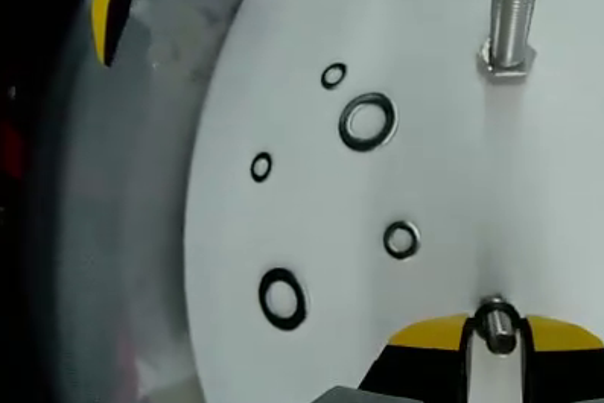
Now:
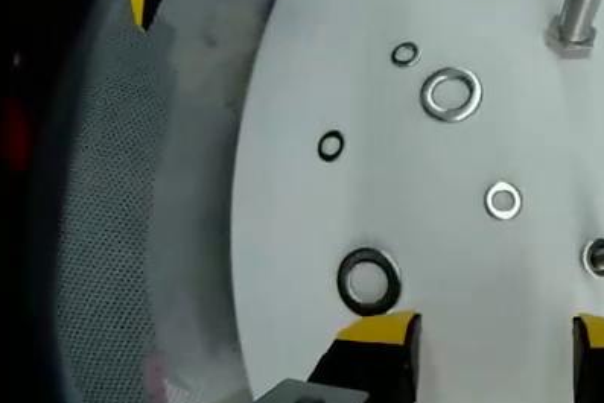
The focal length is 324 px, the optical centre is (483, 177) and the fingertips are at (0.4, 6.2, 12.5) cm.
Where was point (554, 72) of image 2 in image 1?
[480, 100]
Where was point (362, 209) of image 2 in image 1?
[281, 231]
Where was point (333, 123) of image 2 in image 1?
[265, 145]
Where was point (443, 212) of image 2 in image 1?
[347, 242]
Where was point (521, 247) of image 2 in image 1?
[416, 287]
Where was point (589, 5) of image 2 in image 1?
[517, 27]
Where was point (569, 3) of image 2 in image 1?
[499, 25]
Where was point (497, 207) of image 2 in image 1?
[395, 246]
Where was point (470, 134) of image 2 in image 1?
[382, 164]
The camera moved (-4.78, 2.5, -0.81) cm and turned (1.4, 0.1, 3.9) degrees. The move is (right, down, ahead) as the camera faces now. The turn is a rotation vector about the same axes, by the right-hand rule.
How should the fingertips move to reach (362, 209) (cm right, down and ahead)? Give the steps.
Same point in image 1: (281, 231)
Lens distortion: too large to triangulate
Estimated depth ≈ 16.3 cm
Right of the camera ≈ -6.4 cm
Down from the camera ≈ 1.7 cm
From the fingertips = (right, down, depth) - fingertips = (-6.4, 1.7, 16.3) - (0.4, 6.2, 12.5) = (-6.8, -4.5, 3.8) cm
Is that point where the fingertips would close? no
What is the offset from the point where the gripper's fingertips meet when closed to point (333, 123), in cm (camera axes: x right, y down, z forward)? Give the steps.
Same point in image 1: (265, 145)
Lens distortion: too large to triangulate
Estimated depth ≈ 17.8 cm
Right of the camera ≈ -9.0 cm
Down from the camera ≈ -3.2 cm
From the fingertips = (right, down, depth) - fingertips = (-9.0, -3.2, 17.8) - (0.4, 6.2, 12.5) = (-9.4, -9.4, 5.3) cm
Is that point where the fingertips would close? no
